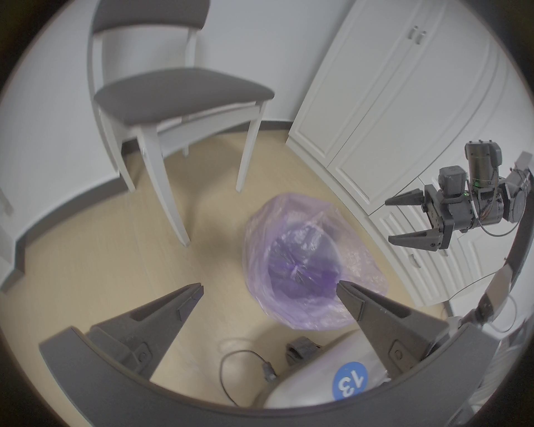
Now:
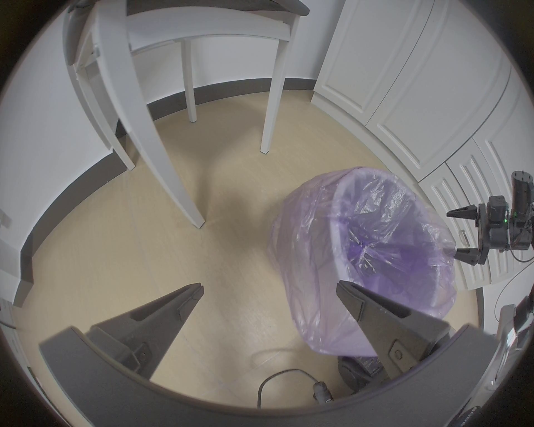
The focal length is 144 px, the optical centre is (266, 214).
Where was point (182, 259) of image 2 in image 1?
[172, 267]
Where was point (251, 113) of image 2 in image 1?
[233, 153]
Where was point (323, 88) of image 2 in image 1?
[295, 134]
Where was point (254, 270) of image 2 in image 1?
[223, 278]
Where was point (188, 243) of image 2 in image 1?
[177, 256]
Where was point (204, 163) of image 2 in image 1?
[191, 195]
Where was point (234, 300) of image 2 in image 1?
[207, 299]
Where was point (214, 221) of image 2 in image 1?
[197, 242]
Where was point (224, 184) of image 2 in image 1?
[206, 215]
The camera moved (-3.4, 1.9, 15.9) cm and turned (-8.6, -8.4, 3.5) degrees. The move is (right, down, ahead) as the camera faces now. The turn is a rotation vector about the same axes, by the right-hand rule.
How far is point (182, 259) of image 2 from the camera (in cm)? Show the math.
Same point in image 1: (172, 267)
Lens distortion: too large to triangulate
Depth by eye ≈ 30.4 cm
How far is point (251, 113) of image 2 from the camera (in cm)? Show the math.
Same point in image 1: (233, 153)
Lens distortion: too large to triangulate
Depth by eye ≈ 60.5 cm
